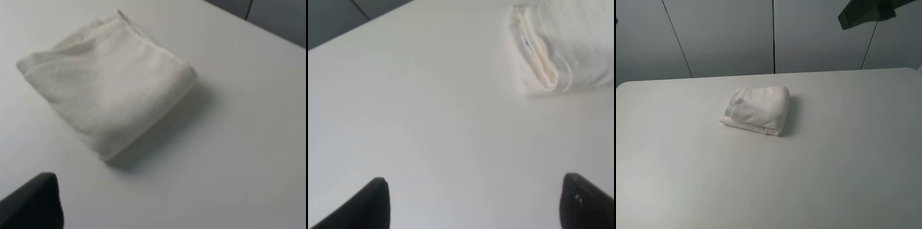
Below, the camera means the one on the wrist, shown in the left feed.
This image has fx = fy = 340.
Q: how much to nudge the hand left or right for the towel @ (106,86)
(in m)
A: 0.096 m left
